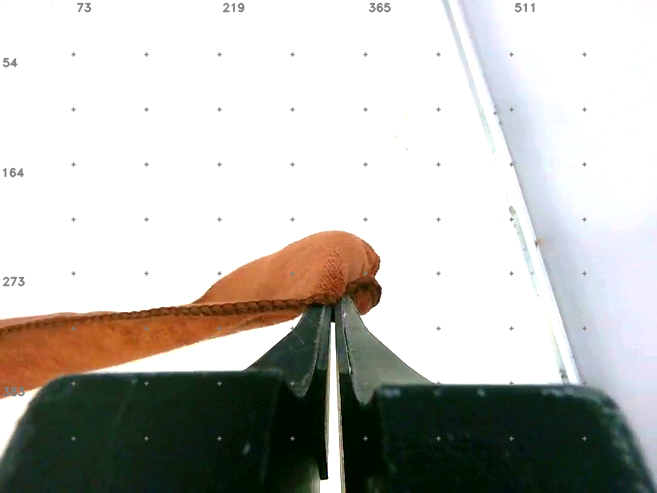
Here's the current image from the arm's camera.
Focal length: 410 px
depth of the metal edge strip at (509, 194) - 50 cm
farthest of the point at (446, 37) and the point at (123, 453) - the point at (446, 37)
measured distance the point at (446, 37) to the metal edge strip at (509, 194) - 21 cm
